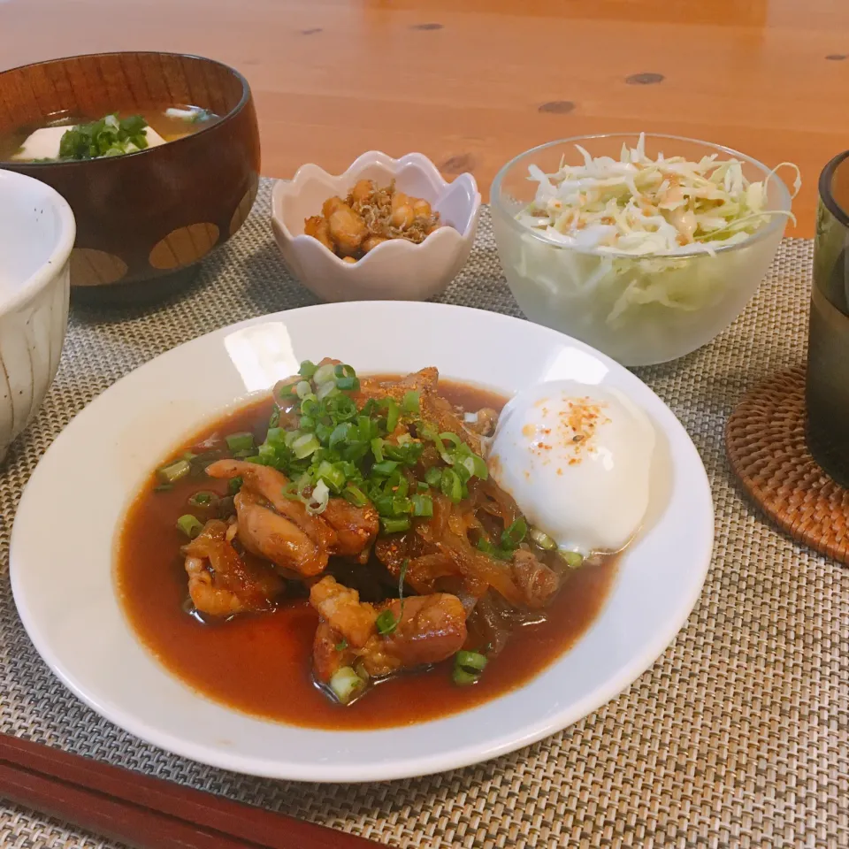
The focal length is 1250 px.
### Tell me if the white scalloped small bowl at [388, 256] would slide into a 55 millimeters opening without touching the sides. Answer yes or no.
No

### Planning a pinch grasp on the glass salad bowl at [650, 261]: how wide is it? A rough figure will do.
104 millimeters

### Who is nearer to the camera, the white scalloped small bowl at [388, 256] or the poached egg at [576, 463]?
The poached egg

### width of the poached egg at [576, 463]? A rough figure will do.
50 millimeters

